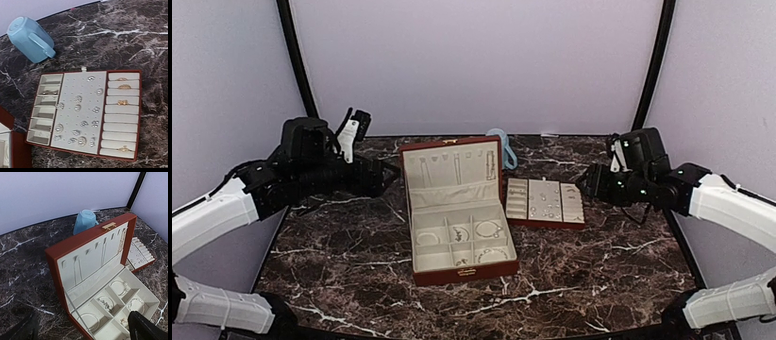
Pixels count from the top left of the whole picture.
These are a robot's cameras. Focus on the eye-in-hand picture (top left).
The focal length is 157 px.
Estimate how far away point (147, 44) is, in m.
0.286
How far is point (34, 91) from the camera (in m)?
0.364
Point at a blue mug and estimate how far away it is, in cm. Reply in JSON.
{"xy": [30, 39], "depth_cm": 31.7}
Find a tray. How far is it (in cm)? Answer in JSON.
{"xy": [121, 118], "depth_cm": 24.2}
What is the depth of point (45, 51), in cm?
33.7
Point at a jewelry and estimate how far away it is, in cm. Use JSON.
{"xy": [84, 124], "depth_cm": 26.4}
